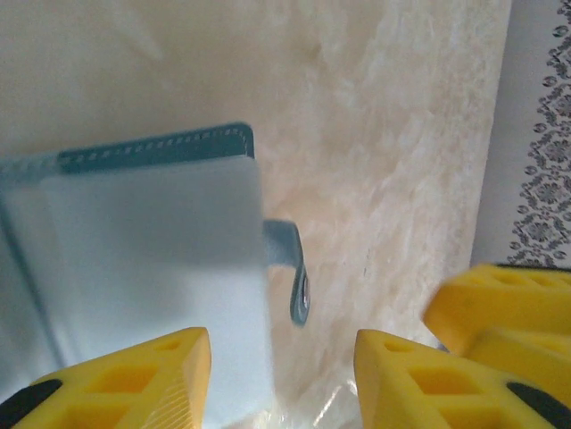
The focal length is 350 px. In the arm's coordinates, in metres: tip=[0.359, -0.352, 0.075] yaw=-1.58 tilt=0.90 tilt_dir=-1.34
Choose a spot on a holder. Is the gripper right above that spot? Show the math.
Holder: at (153, 259)
Spot straight below the gripper: (191, 298)
Error right in the picture ≈ -0.011 m
Error up in the picture ≈ 0.018 m
Picture right, in the arm's axes = (cos(yaw), sin(yaw)) = (cos(-1.58), sin(-1.58)) = (-0.009, -1.000)
Picture up, in the arm's axes = (-sin(yaw), cos(yaw)) = (1.000, -0.009)
Move = error right * picture right + error up * picture up = -0.011 * (-0.009, -1.000) + 0.018 * (1.000, -0.009) = (0.018, 0.011) m
New position = tip + move = (0.359, -0.352) + (0.018, 0.011) = (0.377, -0.341) m
Distance to move = sqrt(0.018^2 + 0.011^2) = 0.021 m
Lined up (within 0.02 m)? 0.021 >= 0.02, so no
